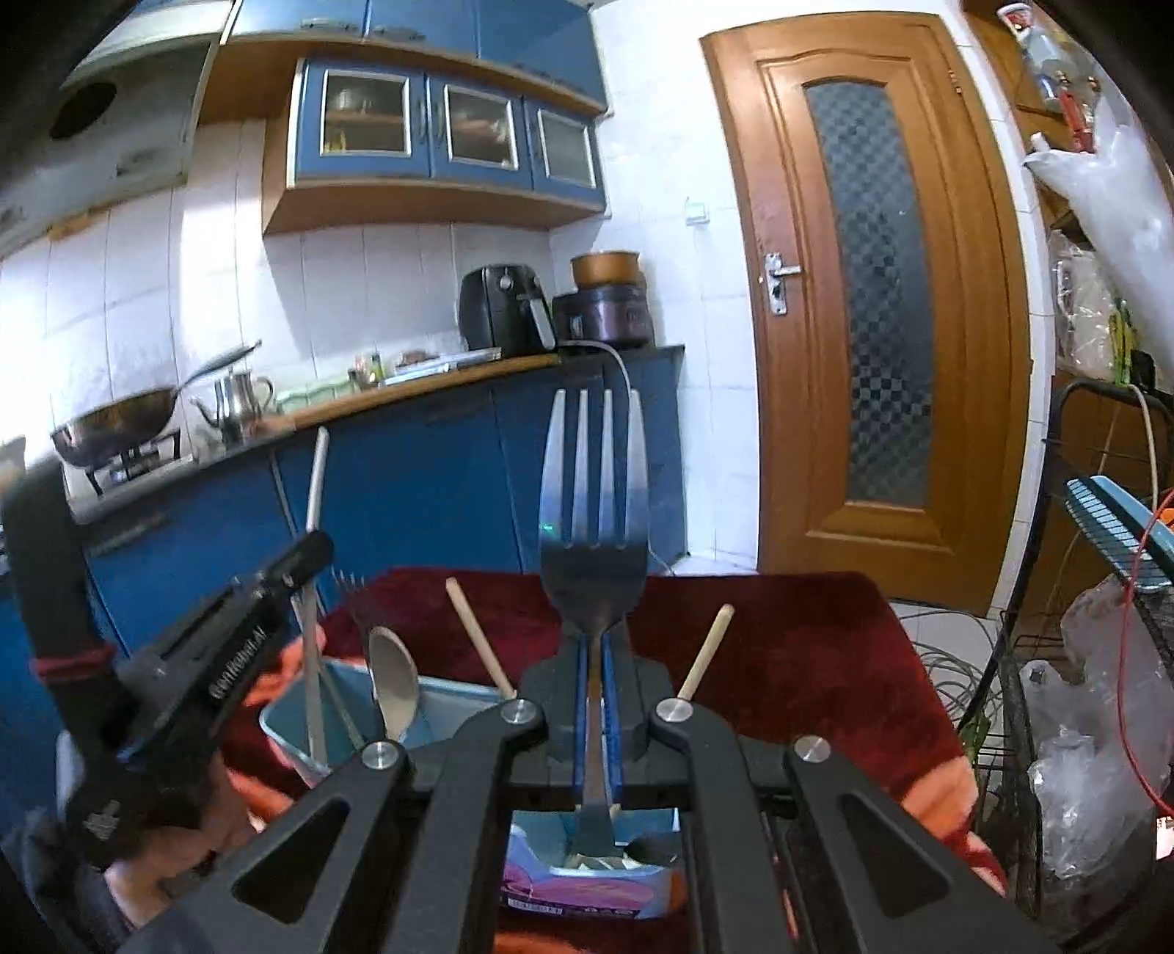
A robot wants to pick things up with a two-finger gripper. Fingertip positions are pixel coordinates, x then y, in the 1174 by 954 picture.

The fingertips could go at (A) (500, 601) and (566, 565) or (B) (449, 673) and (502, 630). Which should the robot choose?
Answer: B

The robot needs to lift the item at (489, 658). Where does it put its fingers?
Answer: [[453, 669], [503, 636]]

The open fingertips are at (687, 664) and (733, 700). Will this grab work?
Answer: Yes

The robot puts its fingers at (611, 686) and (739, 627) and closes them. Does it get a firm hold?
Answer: No

